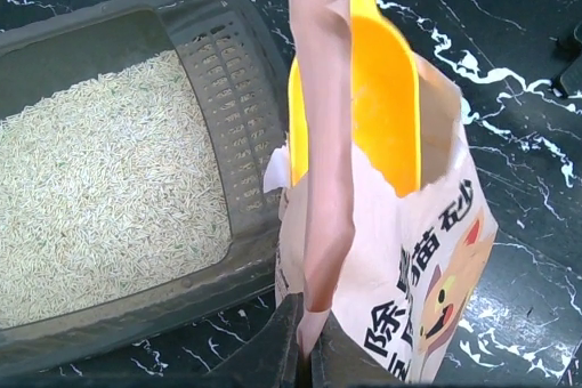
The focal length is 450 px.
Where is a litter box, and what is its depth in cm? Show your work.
Pixel: (1, 73)
Opposite edges: (115, 0), (115, 346)
Size in the image = 346 - 0 = 346 px
True size ≈ 26.1 cm
Distance from the camera = focal length · true size / size in the image = 450 · 26.1 / 346 = 33.9 cm
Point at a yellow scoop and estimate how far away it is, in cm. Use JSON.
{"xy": [384, 146], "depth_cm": 20.4}
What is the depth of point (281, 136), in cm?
32.4
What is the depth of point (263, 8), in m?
0.426
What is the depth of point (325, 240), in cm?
10.0
